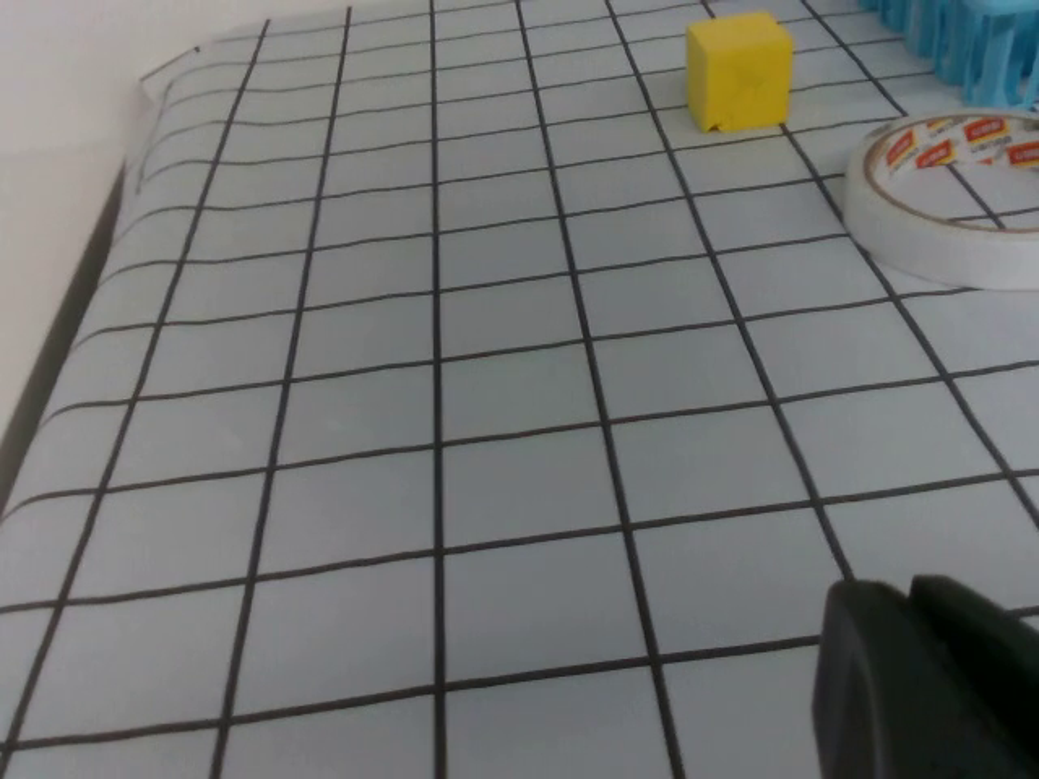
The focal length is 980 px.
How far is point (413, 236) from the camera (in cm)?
42.5
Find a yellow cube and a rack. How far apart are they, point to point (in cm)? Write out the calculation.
Yellow cube: pixel (739, 68), depth ≈ 44.0 cm
Rack: pixel (974, 39), depth ≈ 43.4 cm
Difference in the image plane ≈ 10.2 cm
Depth difference = 44.0 - 43.4 = 0.6 cm
Total distance = sqrt(difference in the image plane^2 + depth difference^2) = sqrt(10.2^2 + 0.6^2) = 10.2 cm
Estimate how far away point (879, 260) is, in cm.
36.9
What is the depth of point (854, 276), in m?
0.364
